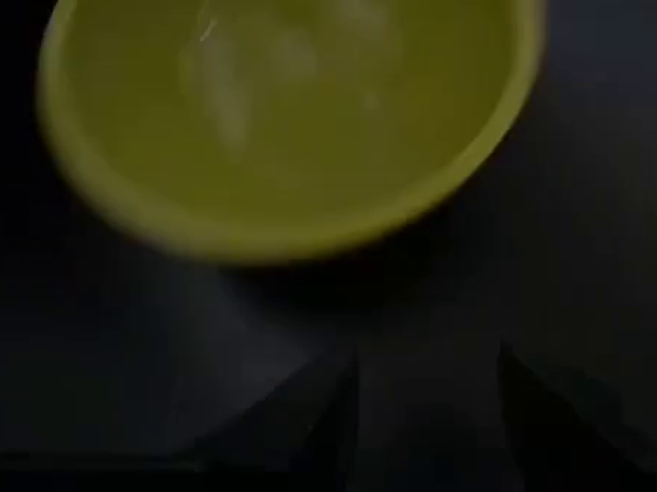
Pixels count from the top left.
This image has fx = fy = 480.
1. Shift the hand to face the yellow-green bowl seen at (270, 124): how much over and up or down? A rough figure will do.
Left 7 centimeters, up 4 centimeters
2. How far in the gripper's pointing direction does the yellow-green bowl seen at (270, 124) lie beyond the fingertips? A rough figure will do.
15 centimeters
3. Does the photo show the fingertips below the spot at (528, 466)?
No
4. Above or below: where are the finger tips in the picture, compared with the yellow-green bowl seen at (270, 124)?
Below
